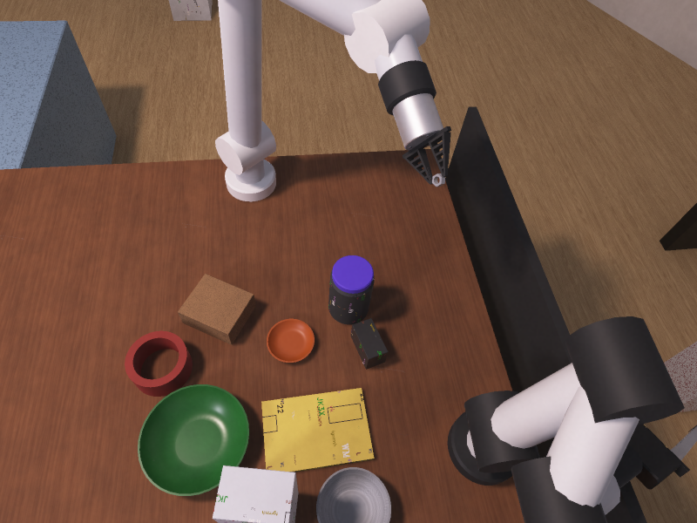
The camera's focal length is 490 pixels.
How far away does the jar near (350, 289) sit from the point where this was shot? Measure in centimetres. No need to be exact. about 85 centimeters
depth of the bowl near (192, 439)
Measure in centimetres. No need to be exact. about 82 centimeters
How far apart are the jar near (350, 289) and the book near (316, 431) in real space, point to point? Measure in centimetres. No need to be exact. about 24 centimeters
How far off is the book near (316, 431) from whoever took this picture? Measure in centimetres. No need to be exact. about 83 centimeters
